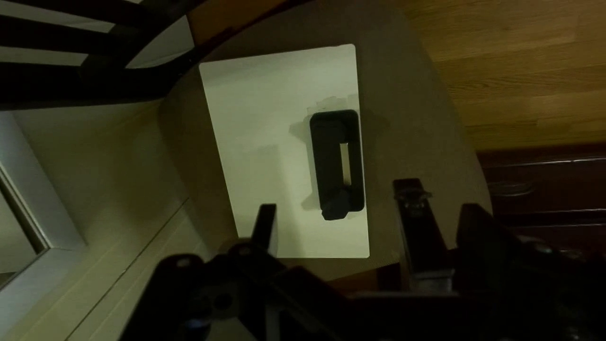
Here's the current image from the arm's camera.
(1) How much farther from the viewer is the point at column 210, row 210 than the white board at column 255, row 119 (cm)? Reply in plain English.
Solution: Just about 8.7 centimeters.
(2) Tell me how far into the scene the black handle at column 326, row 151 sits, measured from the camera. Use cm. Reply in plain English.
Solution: About 43.5 centimeters.
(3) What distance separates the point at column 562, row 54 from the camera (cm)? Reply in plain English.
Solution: The point at column 562, row 54 sits about 78.1 centimeters away.
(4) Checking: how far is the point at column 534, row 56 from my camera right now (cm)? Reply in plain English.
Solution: About 79.0 centimeters.
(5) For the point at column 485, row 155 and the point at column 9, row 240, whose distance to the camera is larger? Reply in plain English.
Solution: The point at column 485, row 155, by depth.
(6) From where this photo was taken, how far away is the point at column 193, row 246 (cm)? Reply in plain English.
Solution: I'd estimate 79.8 centimeters.
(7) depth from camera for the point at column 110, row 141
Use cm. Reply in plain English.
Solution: The camera is 56.4 centimeters from the point at column 110, row 141.
